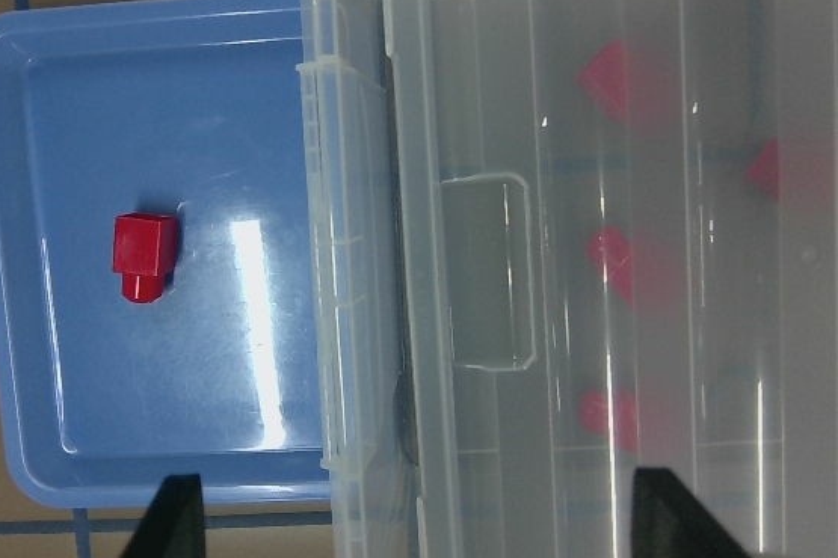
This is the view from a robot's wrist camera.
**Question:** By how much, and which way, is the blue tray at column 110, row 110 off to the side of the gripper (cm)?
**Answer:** Best guess: 18.2 centimetres to the left.

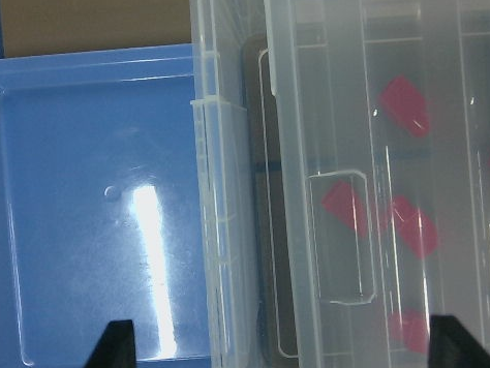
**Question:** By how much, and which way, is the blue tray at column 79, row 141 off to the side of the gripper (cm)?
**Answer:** Best guess: 17.6 centimetres to the left.

